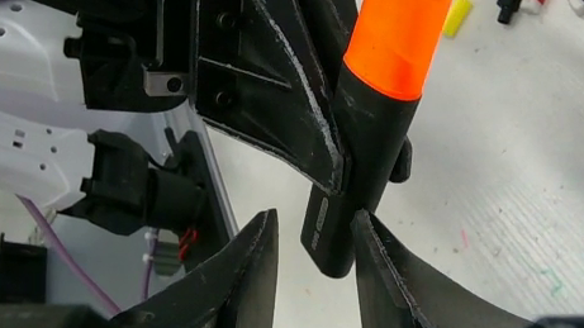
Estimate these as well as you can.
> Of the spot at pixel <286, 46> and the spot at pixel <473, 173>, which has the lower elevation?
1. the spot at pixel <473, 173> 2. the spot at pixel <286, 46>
1
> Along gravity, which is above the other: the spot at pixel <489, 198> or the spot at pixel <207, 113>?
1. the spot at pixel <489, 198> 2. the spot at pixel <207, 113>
2
